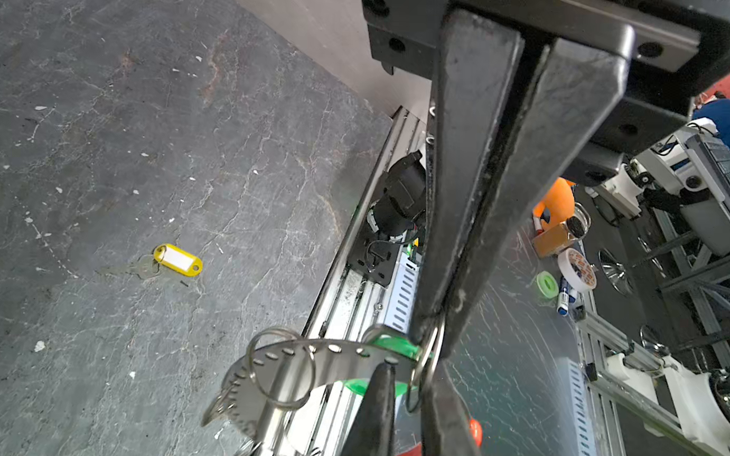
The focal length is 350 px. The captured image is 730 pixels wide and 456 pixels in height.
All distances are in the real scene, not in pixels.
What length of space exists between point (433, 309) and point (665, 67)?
0.090 meters

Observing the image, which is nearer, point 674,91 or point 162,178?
point 674,91

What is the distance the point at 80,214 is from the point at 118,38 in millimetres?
265

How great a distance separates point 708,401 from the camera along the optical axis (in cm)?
66.7

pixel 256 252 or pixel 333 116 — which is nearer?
pixel 256 252

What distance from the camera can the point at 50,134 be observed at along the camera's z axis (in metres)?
0.417

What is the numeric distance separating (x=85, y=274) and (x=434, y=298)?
401 millimetres

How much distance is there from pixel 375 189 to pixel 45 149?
0.404 meters

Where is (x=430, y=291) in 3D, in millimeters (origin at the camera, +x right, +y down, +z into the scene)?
(17, 14, 90)

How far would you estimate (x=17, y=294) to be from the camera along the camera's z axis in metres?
0.351

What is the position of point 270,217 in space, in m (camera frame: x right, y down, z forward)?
(-0.123, -0.017, 0.496)

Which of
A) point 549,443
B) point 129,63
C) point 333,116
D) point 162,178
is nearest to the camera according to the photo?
point 162,178

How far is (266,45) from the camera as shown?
65.1 cm

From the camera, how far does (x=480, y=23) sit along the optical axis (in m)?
0.078

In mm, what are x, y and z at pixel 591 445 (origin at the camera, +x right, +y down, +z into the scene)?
(371, 328, 580)

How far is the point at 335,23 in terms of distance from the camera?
2.291 feet

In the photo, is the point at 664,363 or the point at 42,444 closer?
the point at 42,444

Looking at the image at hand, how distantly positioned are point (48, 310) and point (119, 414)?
0.344 ft

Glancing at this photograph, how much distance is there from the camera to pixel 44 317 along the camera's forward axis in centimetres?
35.3

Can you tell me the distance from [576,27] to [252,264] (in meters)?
0.433

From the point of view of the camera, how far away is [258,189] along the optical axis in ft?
1.669

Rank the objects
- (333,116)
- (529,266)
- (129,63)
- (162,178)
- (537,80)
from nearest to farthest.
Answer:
(537,80)
(162,178)
(129,63)
(333,116)
(529,266)

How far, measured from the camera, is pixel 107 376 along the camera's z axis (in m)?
0.354
